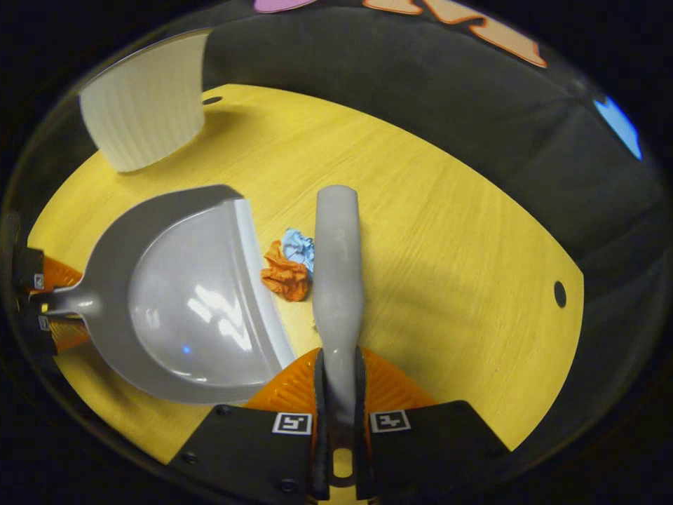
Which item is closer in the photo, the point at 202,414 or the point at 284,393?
the point at 284,393

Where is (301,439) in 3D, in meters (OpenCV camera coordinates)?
(-0.011, 0.064, 0.047)

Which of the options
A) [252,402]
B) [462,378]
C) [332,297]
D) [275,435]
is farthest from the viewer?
[462,378]

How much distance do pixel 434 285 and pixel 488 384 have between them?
158mm

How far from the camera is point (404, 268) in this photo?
0.754 feet

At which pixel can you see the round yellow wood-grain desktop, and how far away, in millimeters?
(450, 231), 265 millimeters

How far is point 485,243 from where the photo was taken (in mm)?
268

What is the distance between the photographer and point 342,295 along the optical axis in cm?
12.3

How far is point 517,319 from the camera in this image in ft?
0.739

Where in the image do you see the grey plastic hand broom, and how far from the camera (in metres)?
(337, 267), 0.131 metres

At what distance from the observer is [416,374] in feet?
0.591

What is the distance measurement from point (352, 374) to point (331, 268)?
0.068 metres

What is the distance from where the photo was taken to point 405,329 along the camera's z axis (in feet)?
0.658

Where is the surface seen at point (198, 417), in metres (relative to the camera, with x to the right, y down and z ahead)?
(-0.128, 0.167, 0.127)

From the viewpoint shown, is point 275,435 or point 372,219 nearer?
point 275,435

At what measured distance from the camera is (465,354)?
19.6 centimetres

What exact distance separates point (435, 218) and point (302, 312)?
0.204m

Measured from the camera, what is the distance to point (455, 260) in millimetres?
246

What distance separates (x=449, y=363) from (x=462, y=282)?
0.104m
